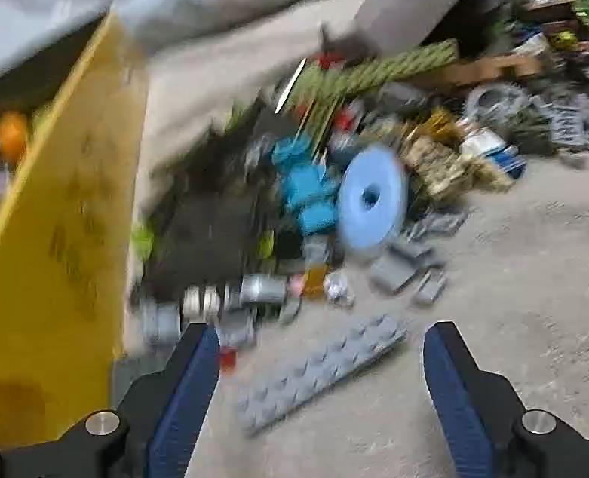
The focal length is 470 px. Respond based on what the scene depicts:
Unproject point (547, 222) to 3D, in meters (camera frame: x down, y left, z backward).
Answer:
(-0.005, -0.100, -0.165)

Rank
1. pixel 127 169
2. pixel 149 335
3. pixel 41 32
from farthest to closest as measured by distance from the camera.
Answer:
pixel 41 32 → pixel 127 169 → pixel 149 335

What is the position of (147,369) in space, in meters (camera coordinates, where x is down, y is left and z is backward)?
(0.052, 0.058, -0.173)

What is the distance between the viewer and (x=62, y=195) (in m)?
0.176

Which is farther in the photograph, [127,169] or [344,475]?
[127,169]

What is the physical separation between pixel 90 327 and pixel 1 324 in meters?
0.059

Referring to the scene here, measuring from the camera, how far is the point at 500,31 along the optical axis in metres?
0.223

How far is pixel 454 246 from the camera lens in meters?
0.174

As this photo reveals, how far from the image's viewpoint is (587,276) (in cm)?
14.4

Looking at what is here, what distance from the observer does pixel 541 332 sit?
0.138 meters

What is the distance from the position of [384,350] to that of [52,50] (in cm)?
43.6

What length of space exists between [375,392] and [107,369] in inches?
4.14

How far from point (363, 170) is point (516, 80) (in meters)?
0.103

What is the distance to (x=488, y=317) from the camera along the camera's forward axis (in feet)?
0.489

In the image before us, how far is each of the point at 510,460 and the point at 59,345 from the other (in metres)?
0.138

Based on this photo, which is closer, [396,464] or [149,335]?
[396,464]

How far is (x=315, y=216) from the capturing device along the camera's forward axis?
19.7 cm

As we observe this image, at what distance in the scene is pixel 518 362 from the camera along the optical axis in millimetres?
135

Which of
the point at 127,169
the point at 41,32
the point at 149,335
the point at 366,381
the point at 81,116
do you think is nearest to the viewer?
the point at 366,381

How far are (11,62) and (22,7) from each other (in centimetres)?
32.6

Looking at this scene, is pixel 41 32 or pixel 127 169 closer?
pixel 127 169

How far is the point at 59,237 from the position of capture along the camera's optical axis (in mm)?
165

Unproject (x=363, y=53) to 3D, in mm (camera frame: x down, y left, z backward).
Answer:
(-114, -42, -268)
